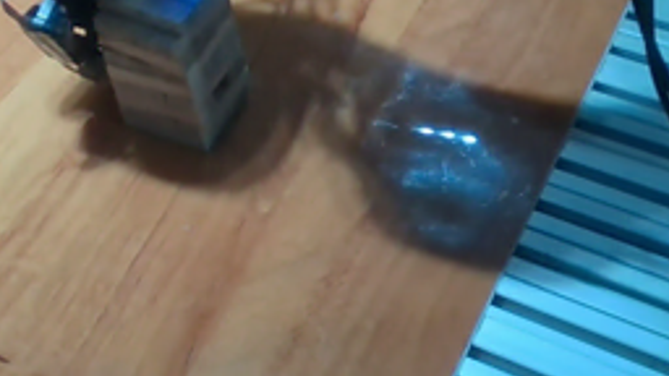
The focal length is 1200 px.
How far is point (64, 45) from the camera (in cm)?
90.0
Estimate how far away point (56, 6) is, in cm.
88.9
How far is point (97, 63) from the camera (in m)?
0.959
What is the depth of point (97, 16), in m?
0.924
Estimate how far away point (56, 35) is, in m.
0.885
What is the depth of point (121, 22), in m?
0.979
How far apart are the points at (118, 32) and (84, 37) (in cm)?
6.1
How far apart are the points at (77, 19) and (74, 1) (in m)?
0.030
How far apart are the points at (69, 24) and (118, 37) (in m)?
0.070
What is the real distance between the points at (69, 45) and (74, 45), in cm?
0.8
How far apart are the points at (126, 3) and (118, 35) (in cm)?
3.6
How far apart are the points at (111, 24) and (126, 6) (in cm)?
2.7
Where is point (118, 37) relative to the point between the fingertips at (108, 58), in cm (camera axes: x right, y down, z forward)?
0.8, -1.7, 0.4
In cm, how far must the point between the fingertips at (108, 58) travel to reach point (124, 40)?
2.0
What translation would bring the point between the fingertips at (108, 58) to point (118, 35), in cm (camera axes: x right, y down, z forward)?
0.8, -1.9, 0.1
